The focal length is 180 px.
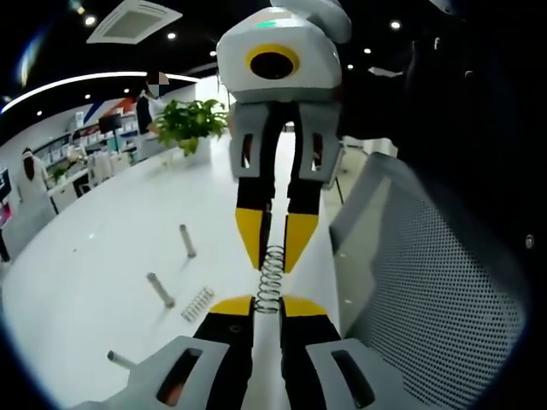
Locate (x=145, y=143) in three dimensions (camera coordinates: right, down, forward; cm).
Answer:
(-101.7, -55.3, 112.5)

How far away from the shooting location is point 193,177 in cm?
62.6

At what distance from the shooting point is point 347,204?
0.310 meters

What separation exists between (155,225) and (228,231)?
0.602ft

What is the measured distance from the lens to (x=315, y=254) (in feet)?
0.904

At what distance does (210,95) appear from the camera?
13.869 feet

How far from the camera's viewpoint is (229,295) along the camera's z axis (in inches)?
8.27

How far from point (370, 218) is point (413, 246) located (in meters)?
0.096

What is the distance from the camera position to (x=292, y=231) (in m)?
0.121

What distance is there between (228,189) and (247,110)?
39.6cm

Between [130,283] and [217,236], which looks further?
[217,236]

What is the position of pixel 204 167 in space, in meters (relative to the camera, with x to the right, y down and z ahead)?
(-0.287, -0.187, 0.722)

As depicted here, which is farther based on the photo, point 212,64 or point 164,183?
point 212,64

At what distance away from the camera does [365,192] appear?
265mm

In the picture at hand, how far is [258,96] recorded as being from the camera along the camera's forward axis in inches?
4.44

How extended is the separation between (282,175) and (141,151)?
1.299m

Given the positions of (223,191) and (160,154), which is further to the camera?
(160,154)
